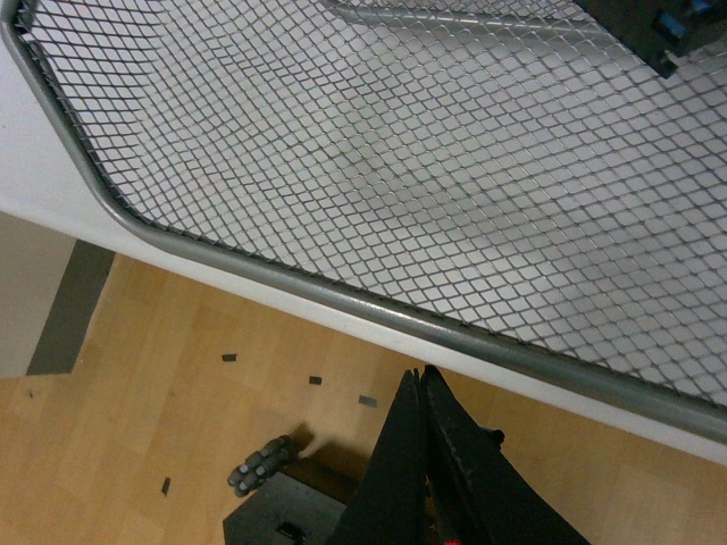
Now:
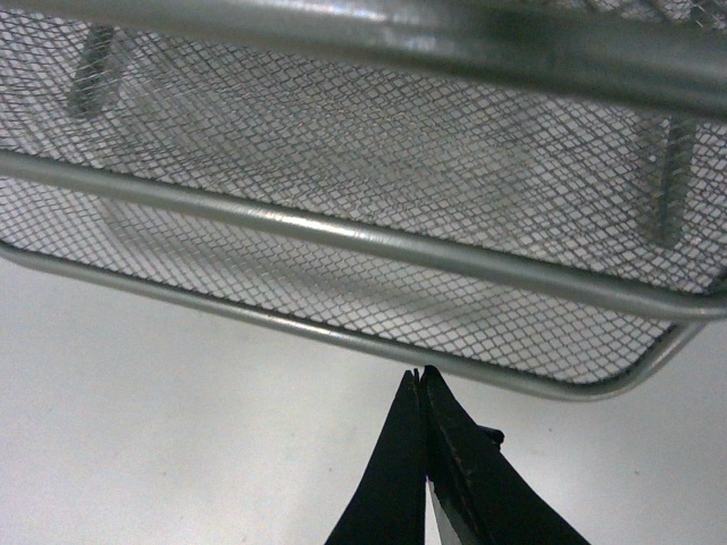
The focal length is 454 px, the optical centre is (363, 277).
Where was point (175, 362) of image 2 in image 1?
[465, 149]
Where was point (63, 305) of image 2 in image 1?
[347, 108]
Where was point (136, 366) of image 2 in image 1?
[425, 155]
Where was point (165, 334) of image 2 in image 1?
[453, 124]
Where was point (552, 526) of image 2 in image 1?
on the gripper
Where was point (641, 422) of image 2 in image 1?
out of view
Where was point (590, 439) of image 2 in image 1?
out of view
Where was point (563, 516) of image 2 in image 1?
out of view
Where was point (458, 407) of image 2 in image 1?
on the gripper
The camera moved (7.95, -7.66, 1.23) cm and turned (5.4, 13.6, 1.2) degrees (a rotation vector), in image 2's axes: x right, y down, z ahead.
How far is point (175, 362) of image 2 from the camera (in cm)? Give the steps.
In image 1: (465, 149)
Lens distortion: small
Without the rotation = (465, 149) rotated by (-5.4, -13.6, -1.2) degrees = (352, 196)
Parallax in x = 352 - 175 = 177 px
Pixels from centre = 352 - 363 = -11 px
Depth = (focal length * move right - pixels from centre * move ahead) / parallax = (454 * 7.95 - (-11) * 1.23) / 177 = (3609.3 - (-13.53)) / 177 = 3622.83 / 177 = 20.5 cm
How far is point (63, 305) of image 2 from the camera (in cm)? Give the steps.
In image 1: (347, 108)
Lens distortion: small
Without the rotation = (347, 108) rotated by (-5.4, -13.6, -1.2) degrees = (235, 152)
Parallax in x = 235 - 63 = 172 px
Pixels from centre = 235 - 363 = -128 px
Depth = (focal length * move right - pixels from centre * move ahead) / parallax = (454 * 7.95 - (-128) * 1.23) / 172 = (3609.3 - (-157.44)) / 172 = 3766.74 / 172 = 21.9 cm
